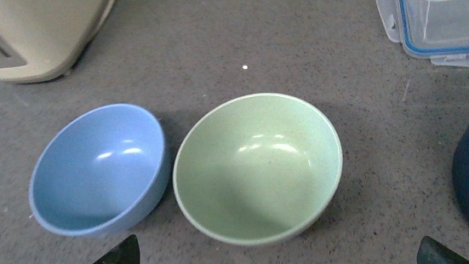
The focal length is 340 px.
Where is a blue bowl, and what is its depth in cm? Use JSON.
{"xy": [100, 177], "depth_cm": 34.6}
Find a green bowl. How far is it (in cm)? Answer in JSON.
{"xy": [256, 173], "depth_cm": 31.2}
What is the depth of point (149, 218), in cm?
32.2
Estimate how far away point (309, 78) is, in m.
0.357
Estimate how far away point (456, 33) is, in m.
0.299
